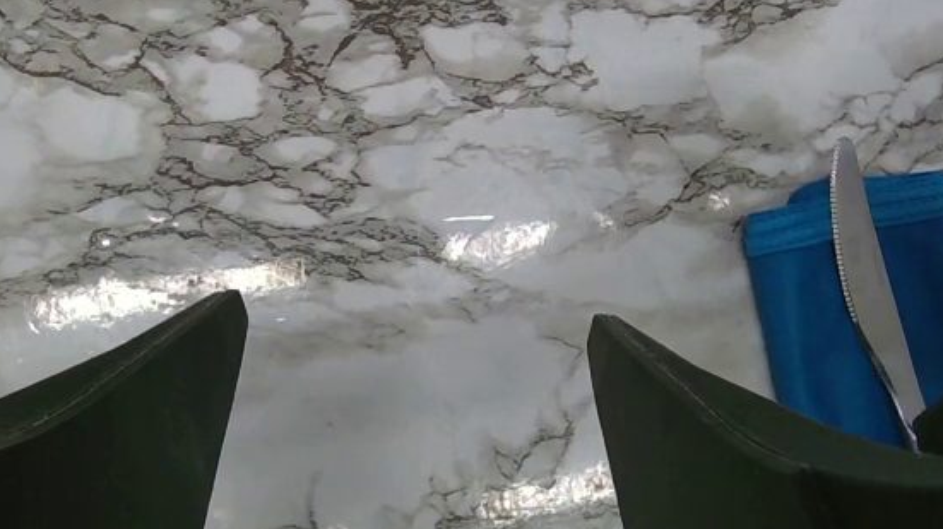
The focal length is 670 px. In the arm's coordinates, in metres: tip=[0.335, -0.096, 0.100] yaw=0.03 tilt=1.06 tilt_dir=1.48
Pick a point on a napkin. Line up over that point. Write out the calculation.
Napkin: pixel (827, 379)
Going straight down, the gripper lands at: (366, 344)
Gap right in the image ≈ 0.172 m
Gap up in the image ≈ -0.013 m
Image right, in the arm's axes = (cos(yaw), sin(yaw)) = (cos(0.03), sin(0.03)) = (1.000, 0.030)
Image up, in the arm's axes = (-sin(yaw), cos(yaw)) = (-0.030, 1.000)
Move = gap right * image right + gap up * image up = 0.172 * (1.000, 0.030) + (-0.013) * (-0.030, 1.000) = (0.172, -0.008) m
Goal = tip + move = (0.335, -0.096) + (0.172, -0.008) = (0.507, -0.104) m
Length of the move = sqrt(0.172^2 + (-0.008)^2) = 0.172 m
Lined up already (within 0.02 m)? 0.172 >= 0.02, so no
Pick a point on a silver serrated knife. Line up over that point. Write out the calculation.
Silver serrated knife: pixel (865, 279)
Going straight down, the gripper lands at: (366, 344)
Gap right in the image ≈ 0.190 m
Gap up in the image ≈ 0.024 m
Image right, in the arm's axes = (cos(yaw), sin(yaw)) = (cos(0.03), sin(0.03)) = (1.000, 0.030)
Image up, in the arm's axes = (-sin(yaw), cos(yaw)) = (-0.030, 1.000)
Move = gap right * image right + gap up * image up = 0.190 * (1.000, 0.030) + 0.024 * (-0.030, 1.000) = (0.189, 0.030) m
Goal = tip + move = (0.335, -0.096) + (0.189, 0.030) = (0.524, -0.066) m
Length of the move = sqrt(0.189^2 + 0.030^2) = 0.191 m
Lined up already (within 0.02 m)? 0.191 >= 0.02, so no
